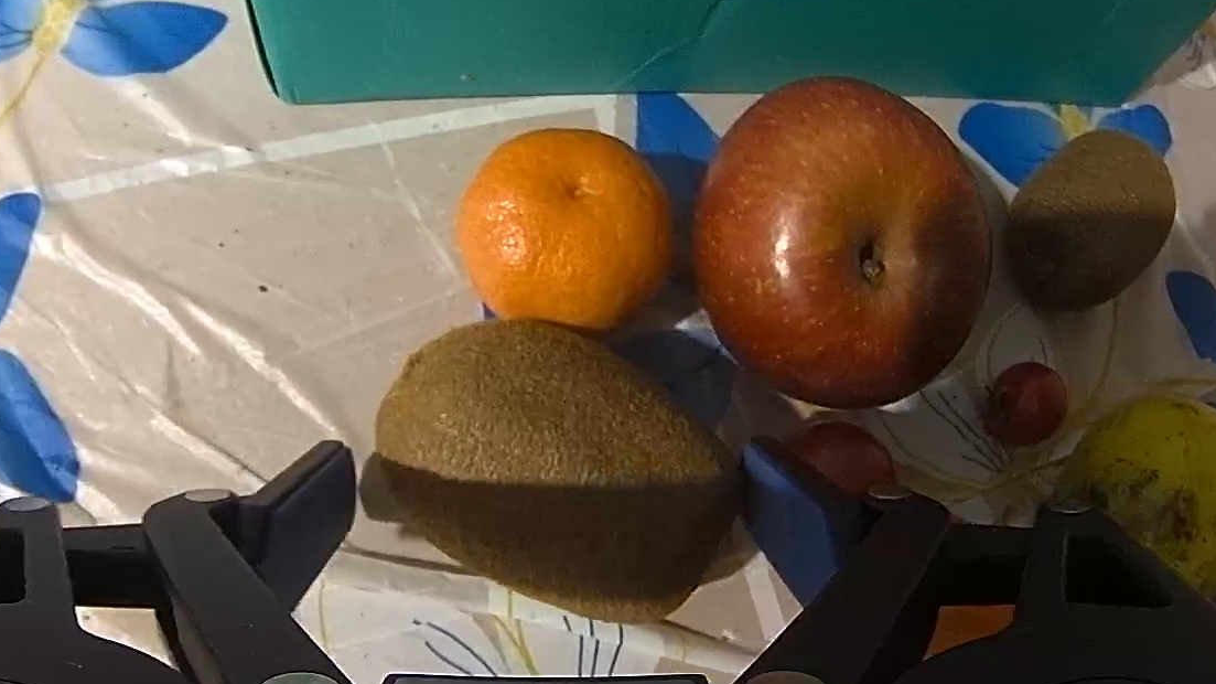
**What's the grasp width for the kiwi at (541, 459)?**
4.3 cm.

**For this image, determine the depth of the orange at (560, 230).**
15.9 cm.

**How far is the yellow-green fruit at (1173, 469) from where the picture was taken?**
13.0 cm.

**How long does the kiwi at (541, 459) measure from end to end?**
6.0 cm.

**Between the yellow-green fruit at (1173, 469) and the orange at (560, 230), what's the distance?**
14.0 cm.

